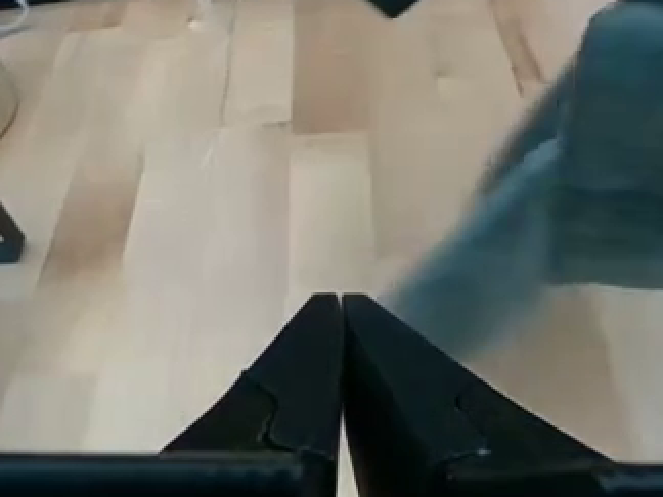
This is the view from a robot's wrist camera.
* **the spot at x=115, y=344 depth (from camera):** 33 cm.
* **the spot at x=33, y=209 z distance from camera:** 40 cm.
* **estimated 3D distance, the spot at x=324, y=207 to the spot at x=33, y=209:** 18 cm.
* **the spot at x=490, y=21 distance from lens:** 47 cm.
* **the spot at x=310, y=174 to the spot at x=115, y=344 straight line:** 15 cm.
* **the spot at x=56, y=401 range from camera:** 31 cm.
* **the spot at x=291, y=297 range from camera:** 34 cm.
